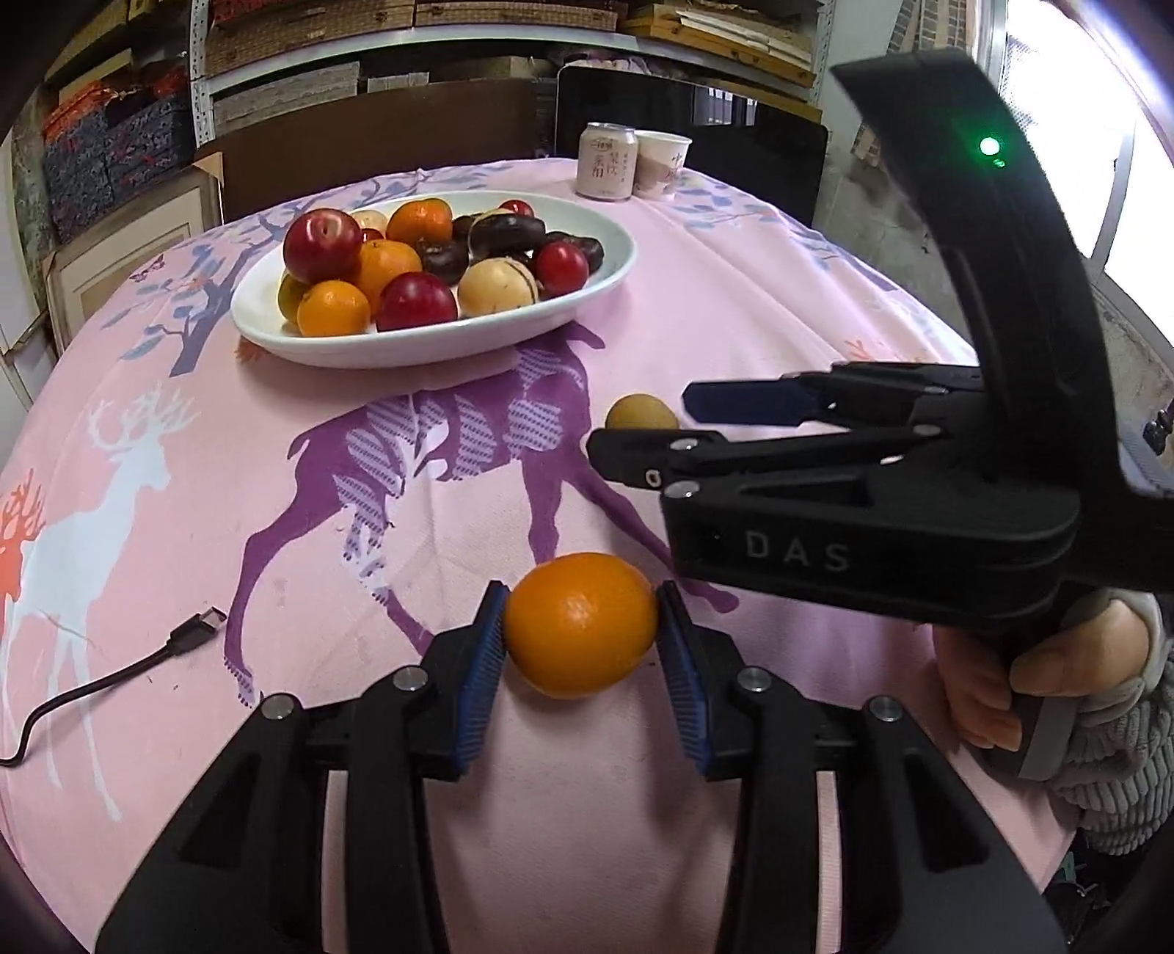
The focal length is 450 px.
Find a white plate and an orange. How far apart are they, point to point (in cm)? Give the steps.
White plate: at (266, 273), depth ≈ 22.5 cm
Orange: at (580, 617), depth ≈ 9.8 cm
Gap in the image plane ≈ 27.2 cm
Depth gap = 22.5 − 9.8 = 12.7 cm
Straight-line distance = √(gap in the image plane² + depth gap²) = √(27.2² + 12.7²) = 30.0 cm
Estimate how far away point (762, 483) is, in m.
0.084
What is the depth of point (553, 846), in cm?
9.1
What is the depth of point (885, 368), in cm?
13.3
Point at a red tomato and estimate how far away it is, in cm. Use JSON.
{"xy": [560, 266], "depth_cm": 22.5}
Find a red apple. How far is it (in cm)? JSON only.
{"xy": [323, 240], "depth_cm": 16.4}
